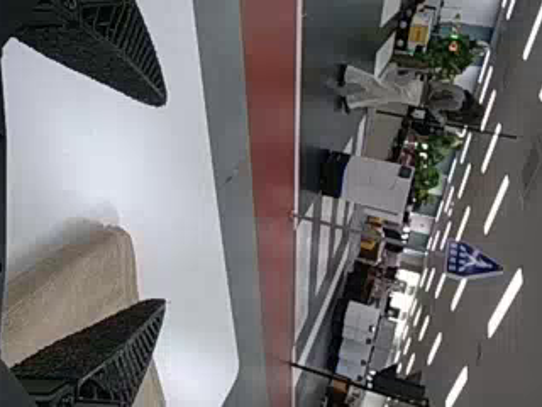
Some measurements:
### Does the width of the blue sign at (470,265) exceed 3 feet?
No.

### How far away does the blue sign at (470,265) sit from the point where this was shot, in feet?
10.4 feet.

